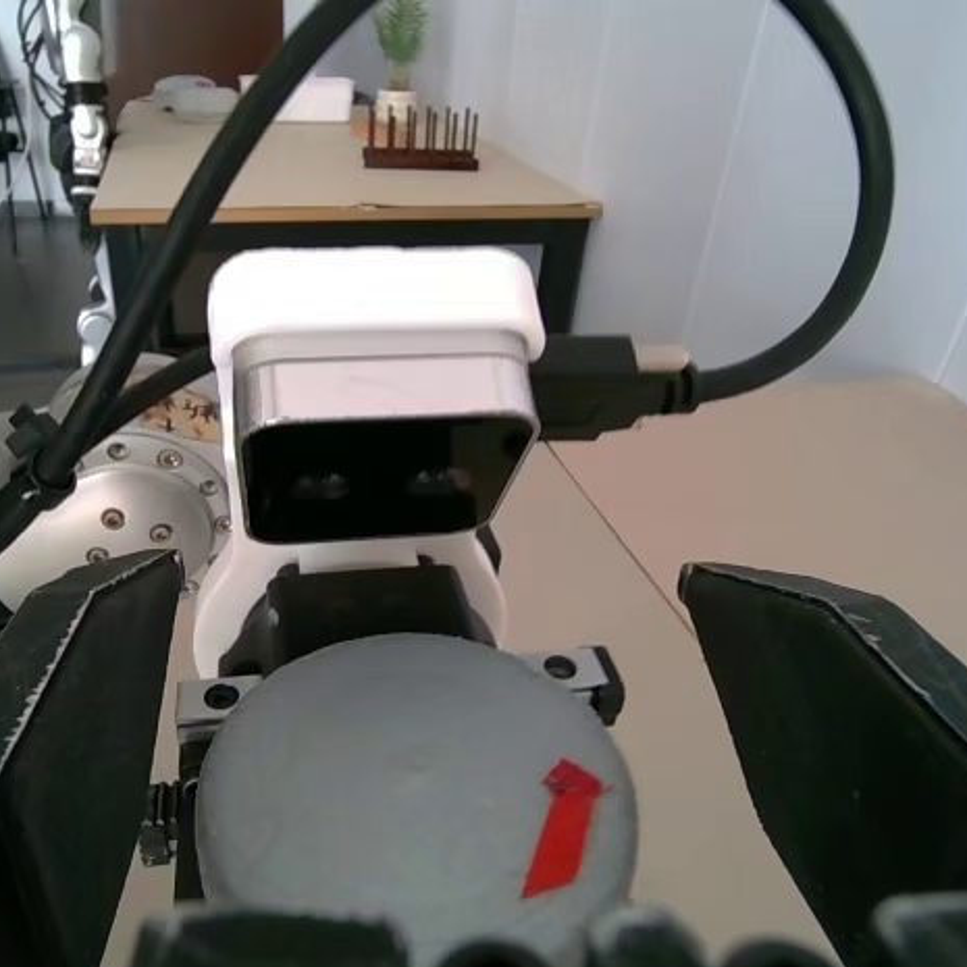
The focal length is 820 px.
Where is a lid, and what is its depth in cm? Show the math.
Position in the image: (414, 799)
Endpoints: (222, 729), (632, 873)
Size in the image = sqrt((632 - 222)**2 + (873 - 729)**2) = 435 px
True size ~ 4.8 cm
Distance = focal length * true size / size in the image = 820 * 4.8 / 435 = 9.0 cm
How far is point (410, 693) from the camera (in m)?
0.10
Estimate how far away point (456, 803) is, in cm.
8.6
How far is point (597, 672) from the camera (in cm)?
13.9
